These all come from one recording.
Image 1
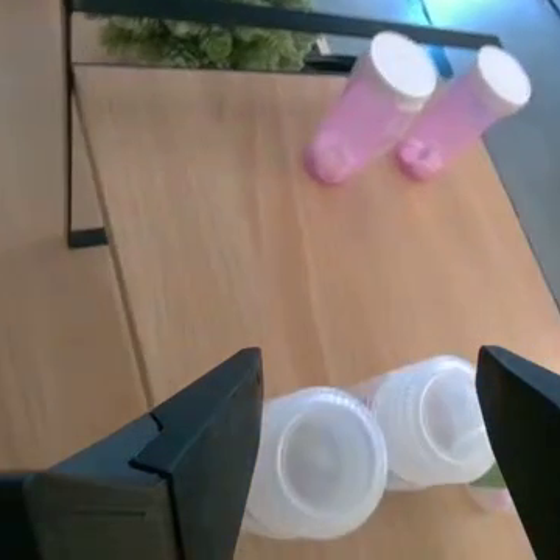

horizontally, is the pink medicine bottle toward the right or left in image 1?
right
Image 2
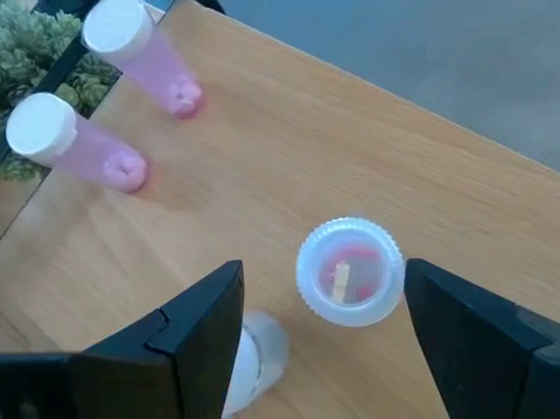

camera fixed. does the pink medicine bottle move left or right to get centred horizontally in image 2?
right
